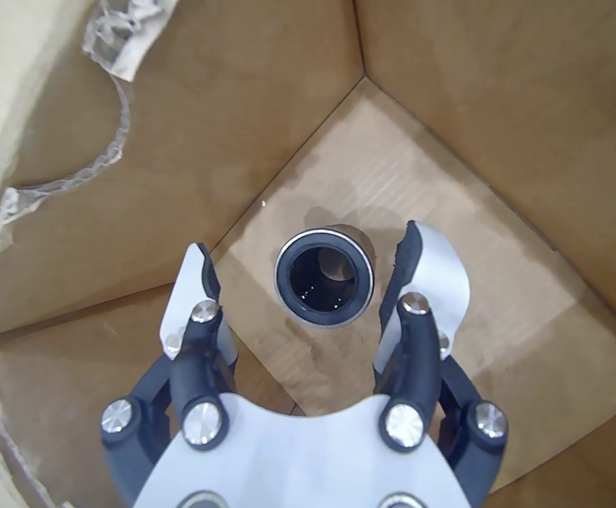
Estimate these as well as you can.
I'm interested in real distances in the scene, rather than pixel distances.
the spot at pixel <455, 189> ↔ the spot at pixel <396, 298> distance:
121 mm
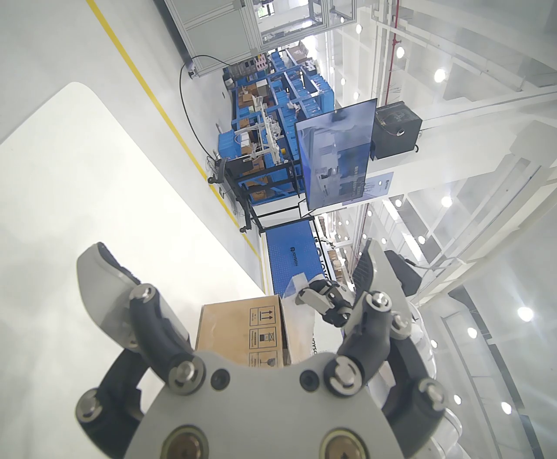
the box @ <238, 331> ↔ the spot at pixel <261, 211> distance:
3551 mm
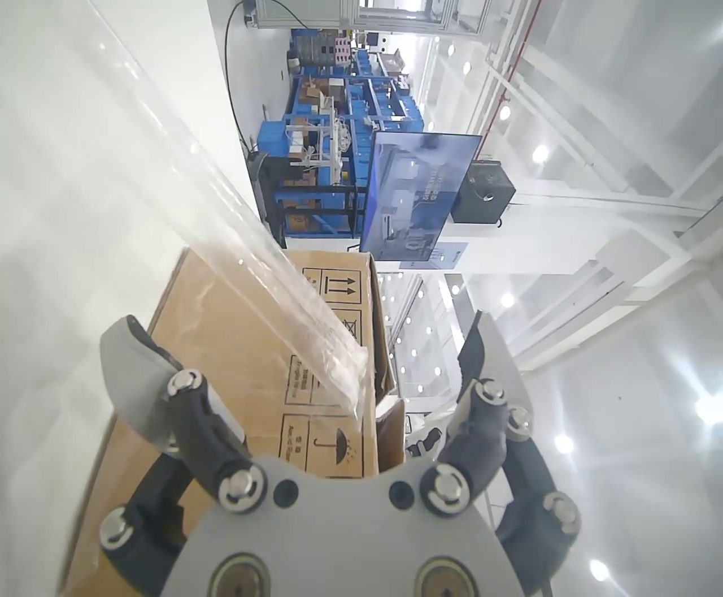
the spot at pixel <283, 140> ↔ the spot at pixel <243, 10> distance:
1009 mm
